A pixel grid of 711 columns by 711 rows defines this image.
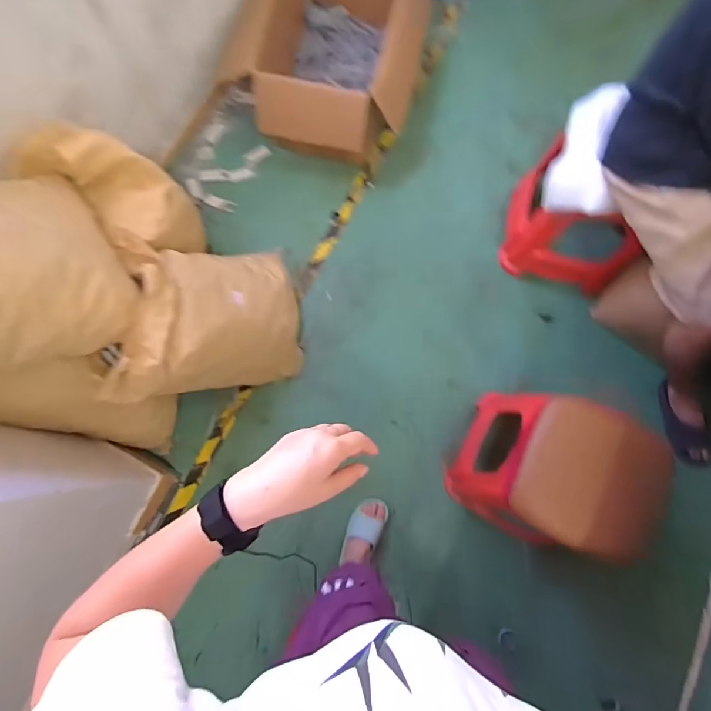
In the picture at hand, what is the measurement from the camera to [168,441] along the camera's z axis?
131.4 centimetres

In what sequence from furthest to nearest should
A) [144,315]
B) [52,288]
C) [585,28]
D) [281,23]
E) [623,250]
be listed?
1. [585,28]
2. [281,23]
3. [623,250]
4. [144,315]
5. [52,288]

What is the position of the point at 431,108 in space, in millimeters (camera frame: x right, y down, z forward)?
(302, -989, 1694)

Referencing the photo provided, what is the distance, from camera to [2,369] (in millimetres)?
820

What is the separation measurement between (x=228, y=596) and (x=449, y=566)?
0.655 meters

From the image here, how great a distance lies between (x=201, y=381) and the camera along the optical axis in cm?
108.2

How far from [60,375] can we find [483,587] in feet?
4.094

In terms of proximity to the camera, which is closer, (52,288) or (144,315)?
(52,288)

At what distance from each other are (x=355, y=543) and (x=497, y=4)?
2108 millimetres

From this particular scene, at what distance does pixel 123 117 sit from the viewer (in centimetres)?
131.8

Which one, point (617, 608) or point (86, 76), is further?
point (617, 608)

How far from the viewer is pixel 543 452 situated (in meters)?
0.884

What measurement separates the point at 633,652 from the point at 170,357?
4.993 feet

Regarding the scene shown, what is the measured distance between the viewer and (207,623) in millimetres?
1216

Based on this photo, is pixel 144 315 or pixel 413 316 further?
pixel 413 316

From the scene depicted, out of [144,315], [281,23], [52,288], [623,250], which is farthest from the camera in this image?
[281,23]

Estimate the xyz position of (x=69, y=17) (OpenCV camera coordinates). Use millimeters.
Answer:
(-709, -839, 1051)

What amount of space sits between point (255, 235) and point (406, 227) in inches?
20.87

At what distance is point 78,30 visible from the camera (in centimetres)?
108.6

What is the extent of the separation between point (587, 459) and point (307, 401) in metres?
0.810

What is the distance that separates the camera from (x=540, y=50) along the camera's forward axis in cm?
167.2

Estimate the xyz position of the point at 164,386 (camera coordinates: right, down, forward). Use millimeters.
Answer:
(-452, 75, 1005)

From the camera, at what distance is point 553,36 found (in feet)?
5.371
